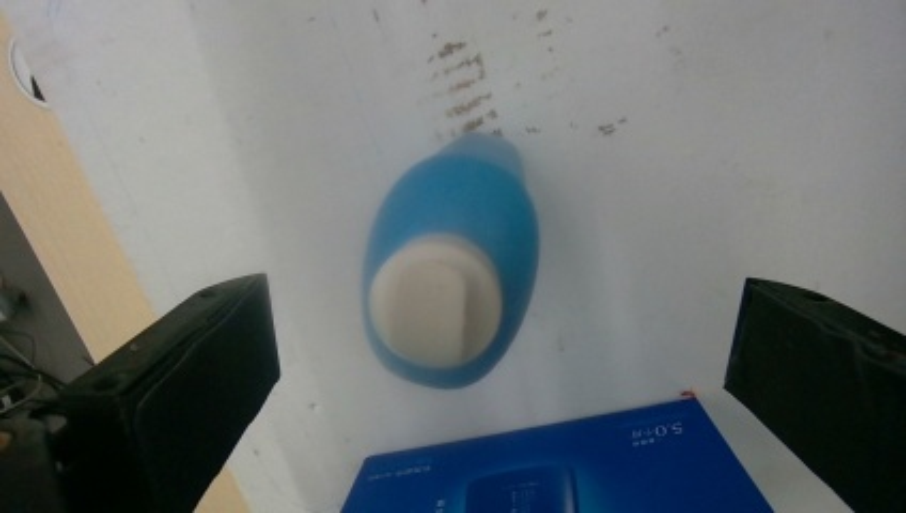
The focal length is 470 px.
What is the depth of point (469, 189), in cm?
13.3
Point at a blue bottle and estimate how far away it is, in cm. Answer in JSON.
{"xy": [451, 257], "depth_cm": 10.7}
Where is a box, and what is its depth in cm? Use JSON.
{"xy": [646, 460], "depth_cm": 27.3}
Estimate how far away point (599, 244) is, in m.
0.294
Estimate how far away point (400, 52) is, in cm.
27.6
